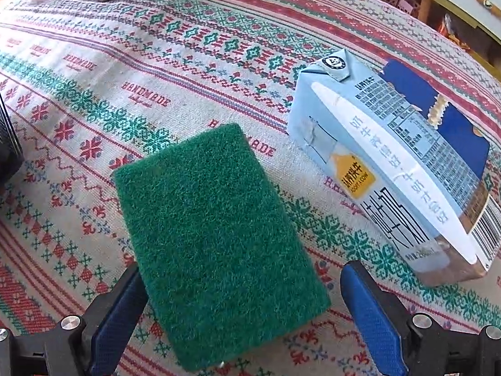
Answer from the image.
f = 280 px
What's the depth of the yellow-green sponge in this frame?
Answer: The yellow-green sponge appears at a camera distance of 0.090 m.
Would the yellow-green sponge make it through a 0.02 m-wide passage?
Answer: No
